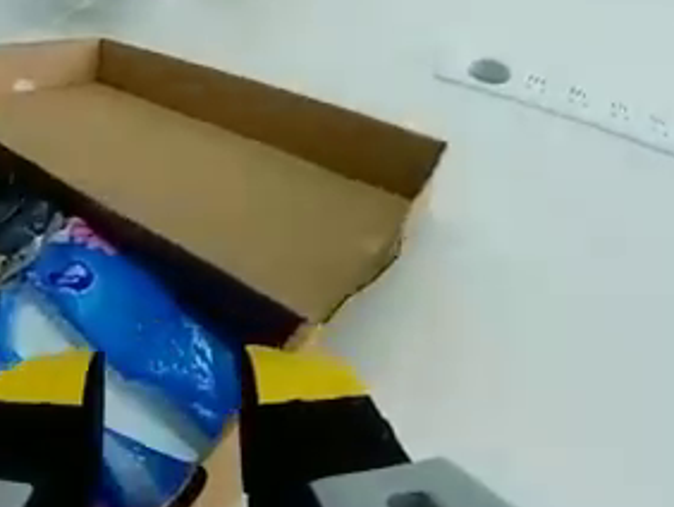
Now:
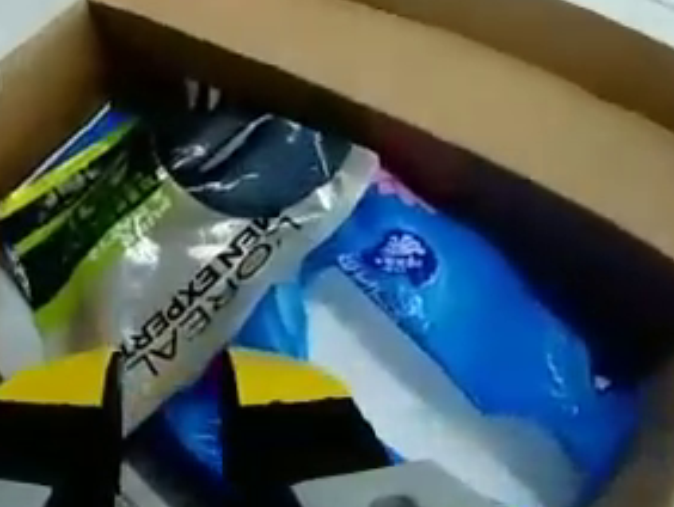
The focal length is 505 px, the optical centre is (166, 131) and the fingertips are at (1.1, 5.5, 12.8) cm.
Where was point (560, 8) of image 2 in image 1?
[304, 104]
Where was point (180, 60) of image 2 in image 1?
out of view
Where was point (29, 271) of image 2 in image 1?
out of view
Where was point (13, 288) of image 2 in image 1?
out of view
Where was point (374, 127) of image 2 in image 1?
[87, 208]
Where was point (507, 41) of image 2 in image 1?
[260, 132]
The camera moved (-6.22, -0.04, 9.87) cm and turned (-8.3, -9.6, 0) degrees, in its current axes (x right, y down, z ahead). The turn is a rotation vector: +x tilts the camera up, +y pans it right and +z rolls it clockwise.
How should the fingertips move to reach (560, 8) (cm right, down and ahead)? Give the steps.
Match in image 1: (304, 104)
Lens distortion: too large to triangulate
Depth ≈ 19.4 cm
Right of the camera ≈ 20.1 cm
Down from the camera ≈ -6.3 cm
Offset = (right, down, depth) - fingertips = (20.1, -6.3, 19.4) - (1.1, 5.5, 12.8) = (19.0, -11.8, 6.6) cm
Would closing now pinch that exact spot? no
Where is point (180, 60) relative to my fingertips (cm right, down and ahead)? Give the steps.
Match in image 1: out of view, so can't triangulate
Depth ≈ 21.4 cm
Right of the camera = (x - centre x) · depth / focal length = (180 - 166) · 21.4 / 505 = 0.6 cm
Down from the camera = (y - centre y) · depth / focal length = (60 - 131) · 21.4 / 505 = -3.0 cm
Offset = (right, down, depth) - fingertips = (0.6, -3.0, 21.4) - (1.1, 5.5, 12.8) = (-0.5, -8.5, 8.6) cm
Would closing now pinch that exact spot? no
